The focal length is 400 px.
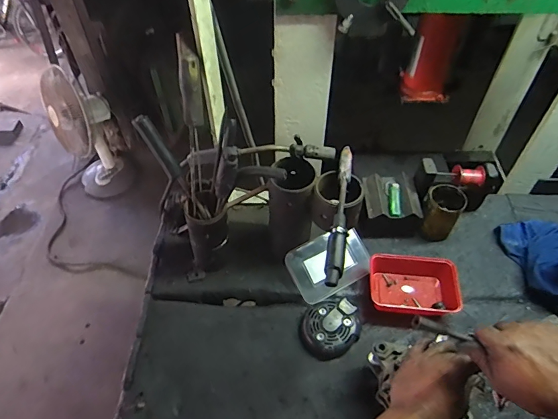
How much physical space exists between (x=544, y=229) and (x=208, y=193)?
747 mm

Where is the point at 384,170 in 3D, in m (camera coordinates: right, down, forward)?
(0.338, -0.123, 1.293)

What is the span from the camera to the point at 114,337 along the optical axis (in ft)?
5.65

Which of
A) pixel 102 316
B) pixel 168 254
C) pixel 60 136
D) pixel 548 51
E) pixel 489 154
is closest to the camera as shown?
pixel 168 254

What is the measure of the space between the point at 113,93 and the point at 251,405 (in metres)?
1.92

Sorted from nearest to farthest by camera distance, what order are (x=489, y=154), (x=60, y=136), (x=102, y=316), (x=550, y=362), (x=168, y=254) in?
(x=550, y=362) → (x=168, y=254) → (x=489, y=154) → (x=102, y=316) → (x=60, y=136)

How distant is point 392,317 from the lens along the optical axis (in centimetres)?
84.9

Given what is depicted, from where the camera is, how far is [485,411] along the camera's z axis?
70.8cm

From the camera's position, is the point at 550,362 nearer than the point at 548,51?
Yes

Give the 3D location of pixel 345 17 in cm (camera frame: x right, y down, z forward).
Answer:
(13.2, -37.7, 79.7)

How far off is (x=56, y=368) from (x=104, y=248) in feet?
2.00

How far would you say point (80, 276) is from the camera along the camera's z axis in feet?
6.24

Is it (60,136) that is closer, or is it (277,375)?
(277,375)

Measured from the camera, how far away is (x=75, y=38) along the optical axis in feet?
6.37

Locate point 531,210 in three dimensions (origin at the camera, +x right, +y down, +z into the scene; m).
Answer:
(0.626, 0.002, 1.003)

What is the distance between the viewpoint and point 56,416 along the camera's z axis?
1.45 metres

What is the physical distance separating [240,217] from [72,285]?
1.26 meters

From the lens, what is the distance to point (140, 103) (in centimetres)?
228.2

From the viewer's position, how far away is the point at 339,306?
0.80 m

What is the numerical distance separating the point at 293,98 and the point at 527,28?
2.480ft

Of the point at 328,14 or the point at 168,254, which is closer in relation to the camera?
the point at 328,14

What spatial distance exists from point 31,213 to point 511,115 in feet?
8.71

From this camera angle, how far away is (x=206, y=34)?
0.65m
